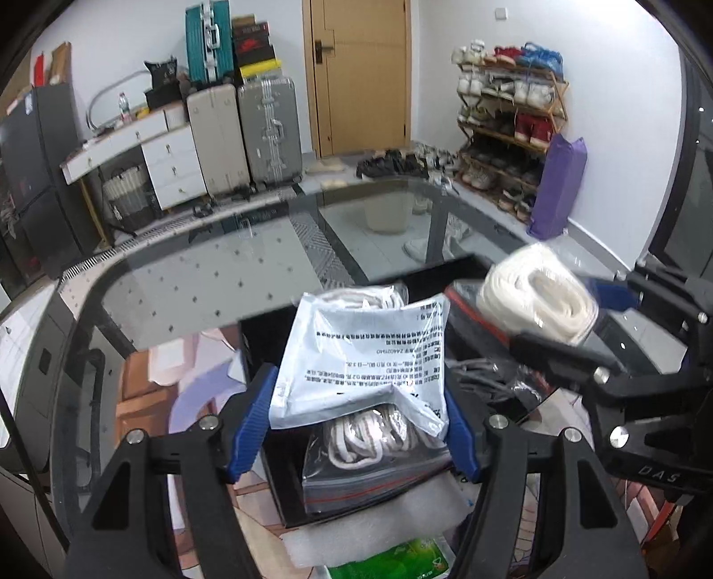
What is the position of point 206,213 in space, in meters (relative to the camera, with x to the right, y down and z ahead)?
(-0.903, -0.502, 1.434)

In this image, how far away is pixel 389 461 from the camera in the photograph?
87 mm

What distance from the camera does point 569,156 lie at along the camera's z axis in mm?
840

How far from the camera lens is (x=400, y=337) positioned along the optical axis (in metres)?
0.12

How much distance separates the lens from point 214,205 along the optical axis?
1.51 meters

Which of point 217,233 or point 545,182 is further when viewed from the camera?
point 545,182

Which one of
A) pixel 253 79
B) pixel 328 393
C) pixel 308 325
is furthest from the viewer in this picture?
pixel 253 79

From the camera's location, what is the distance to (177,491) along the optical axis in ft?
0.42

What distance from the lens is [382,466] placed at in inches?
3.39

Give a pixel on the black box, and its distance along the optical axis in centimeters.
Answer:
[285,472], 10.1 centimeters

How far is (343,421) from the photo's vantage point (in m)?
0.10

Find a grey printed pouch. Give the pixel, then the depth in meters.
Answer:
(363,361), 0.116 meters

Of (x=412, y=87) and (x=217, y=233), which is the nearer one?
(x=217, y=233)

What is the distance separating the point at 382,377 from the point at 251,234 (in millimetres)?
403

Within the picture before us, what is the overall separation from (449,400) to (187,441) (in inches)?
3.37

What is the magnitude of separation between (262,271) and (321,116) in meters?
2.06

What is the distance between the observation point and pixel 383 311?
12.4 cm

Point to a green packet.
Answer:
(401, 564)

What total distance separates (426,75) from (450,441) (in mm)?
2620

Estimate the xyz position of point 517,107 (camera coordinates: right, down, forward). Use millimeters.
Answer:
(851, -996, 993)
